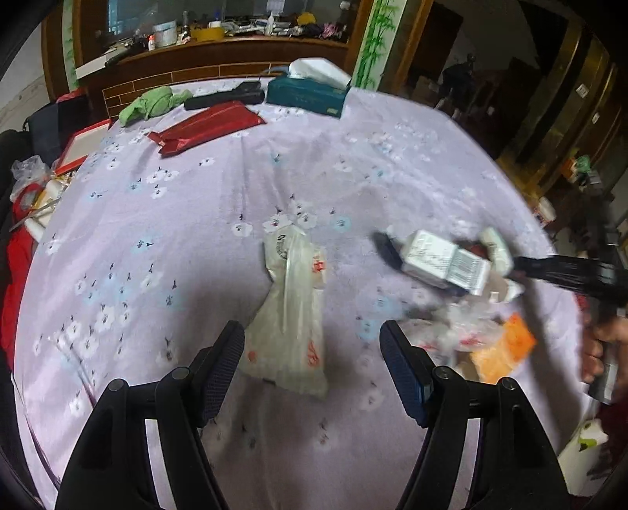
white barcode box position in the image: (x=442, y=261)
farther from viewpoint the green cloth vs point (x=314, y=433): green cloth
